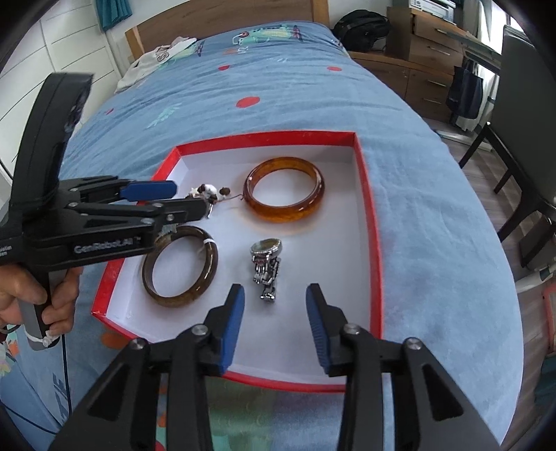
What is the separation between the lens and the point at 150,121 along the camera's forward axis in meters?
0.358

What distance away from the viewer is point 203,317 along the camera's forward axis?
14.3 centimetres

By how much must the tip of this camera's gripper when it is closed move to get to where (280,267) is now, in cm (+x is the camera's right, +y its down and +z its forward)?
(0.3, -1.1, 2.7)

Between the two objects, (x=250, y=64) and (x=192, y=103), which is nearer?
(x=192, y=103)

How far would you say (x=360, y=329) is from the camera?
0.074 metres

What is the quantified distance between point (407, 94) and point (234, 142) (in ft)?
4.920

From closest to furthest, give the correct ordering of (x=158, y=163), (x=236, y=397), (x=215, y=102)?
1. (x=236, y=397)
2. (x=158, y=163)
3. (x=215, y=102)

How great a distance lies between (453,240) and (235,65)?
0.720m

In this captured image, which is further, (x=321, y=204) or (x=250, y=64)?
(x=250, y=64)

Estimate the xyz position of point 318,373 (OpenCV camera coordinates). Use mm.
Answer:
(27, 88, 112)

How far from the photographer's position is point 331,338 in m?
0.072

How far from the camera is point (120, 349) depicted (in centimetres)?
12.9

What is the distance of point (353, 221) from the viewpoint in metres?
0.163

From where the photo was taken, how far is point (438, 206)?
0.531 ft

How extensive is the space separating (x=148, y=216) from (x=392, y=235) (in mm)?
175

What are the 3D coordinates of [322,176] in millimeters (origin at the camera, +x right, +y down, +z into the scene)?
(43, -52, 184)

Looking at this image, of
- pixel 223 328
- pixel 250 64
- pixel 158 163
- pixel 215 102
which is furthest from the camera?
pixel 250 64

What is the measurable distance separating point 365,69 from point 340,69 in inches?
4.75

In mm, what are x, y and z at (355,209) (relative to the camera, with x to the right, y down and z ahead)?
(67, -20, 168)

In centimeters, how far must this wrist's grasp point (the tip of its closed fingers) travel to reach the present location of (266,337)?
3.3

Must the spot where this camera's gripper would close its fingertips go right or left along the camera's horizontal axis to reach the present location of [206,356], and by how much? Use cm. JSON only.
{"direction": "left", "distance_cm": 2.6}

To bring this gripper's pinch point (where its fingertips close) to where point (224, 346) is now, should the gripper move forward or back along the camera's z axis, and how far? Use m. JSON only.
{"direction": "back", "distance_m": 0.057}

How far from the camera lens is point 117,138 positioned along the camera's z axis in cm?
35.5

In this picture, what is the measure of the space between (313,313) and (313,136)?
160 millimetres

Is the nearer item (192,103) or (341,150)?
(341,150)

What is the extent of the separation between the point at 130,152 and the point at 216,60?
25.98 inches

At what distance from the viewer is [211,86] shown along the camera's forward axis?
1.359 feet
